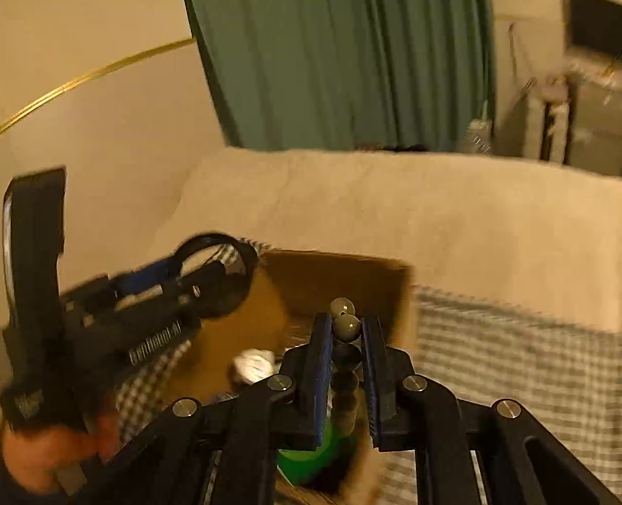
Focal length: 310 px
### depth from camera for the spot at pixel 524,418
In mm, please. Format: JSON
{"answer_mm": 57}

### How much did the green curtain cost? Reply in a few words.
Can't tell from the photo.

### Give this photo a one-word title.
Beads

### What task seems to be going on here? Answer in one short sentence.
A gripper seems to be moving a string of beads into or out of a cardboard box.

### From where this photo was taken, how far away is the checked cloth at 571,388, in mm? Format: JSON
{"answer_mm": 272}

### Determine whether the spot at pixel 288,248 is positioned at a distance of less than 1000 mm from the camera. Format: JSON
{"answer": true}

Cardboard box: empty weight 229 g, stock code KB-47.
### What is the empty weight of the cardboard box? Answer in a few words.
229 g

